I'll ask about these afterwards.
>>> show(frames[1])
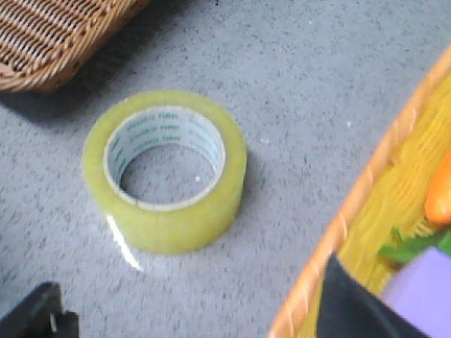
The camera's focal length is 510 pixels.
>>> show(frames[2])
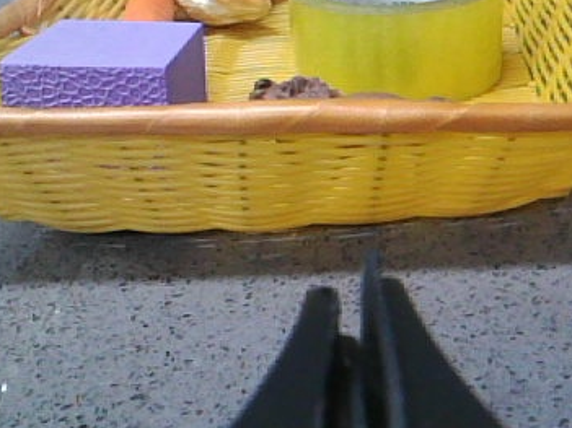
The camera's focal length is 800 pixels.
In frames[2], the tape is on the right.
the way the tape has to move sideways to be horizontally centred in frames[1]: right.
